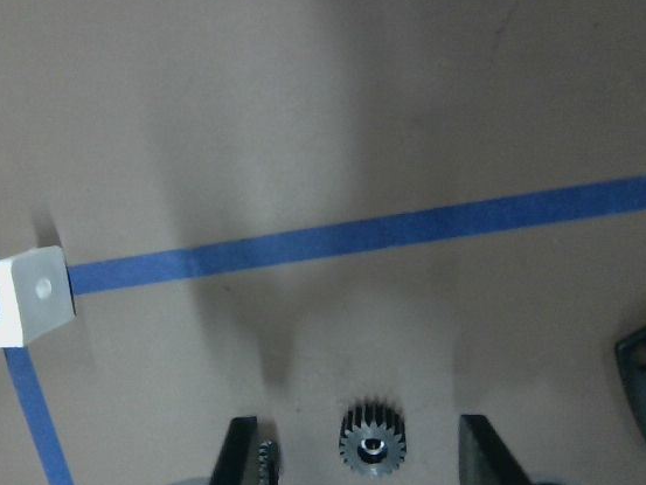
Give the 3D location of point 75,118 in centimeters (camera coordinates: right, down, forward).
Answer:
(-7.6, -3.8, 16.8)

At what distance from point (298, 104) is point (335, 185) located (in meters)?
0.026

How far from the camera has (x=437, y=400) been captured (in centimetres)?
18.4

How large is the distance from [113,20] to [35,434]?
148 mm

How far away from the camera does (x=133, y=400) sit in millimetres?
192

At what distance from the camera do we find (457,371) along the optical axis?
0.590 ft

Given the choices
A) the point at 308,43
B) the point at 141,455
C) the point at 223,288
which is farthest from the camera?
the point at 141,455

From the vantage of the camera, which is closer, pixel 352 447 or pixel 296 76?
pixel 296 76

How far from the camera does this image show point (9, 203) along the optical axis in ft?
0.580

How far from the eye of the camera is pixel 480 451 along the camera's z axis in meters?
0.129

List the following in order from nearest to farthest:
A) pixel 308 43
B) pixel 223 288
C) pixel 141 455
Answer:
pixel 308 43 < pixel 223 288 < pixel 141 455

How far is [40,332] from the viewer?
0.168 meters

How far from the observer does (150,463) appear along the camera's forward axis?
200 mm

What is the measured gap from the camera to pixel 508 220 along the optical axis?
0.164m

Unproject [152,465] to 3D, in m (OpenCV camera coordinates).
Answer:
(-0.063, 0.082, 0.200)

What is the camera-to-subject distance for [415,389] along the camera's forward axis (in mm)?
183

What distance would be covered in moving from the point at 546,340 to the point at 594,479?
5.7 centimetres

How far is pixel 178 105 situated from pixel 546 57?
0.349ft

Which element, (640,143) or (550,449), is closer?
(640,143)

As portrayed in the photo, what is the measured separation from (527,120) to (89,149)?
132 mm

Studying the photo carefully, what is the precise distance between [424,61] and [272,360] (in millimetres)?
106

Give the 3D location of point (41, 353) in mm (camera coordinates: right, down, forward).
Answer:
(-98, 39, 190)
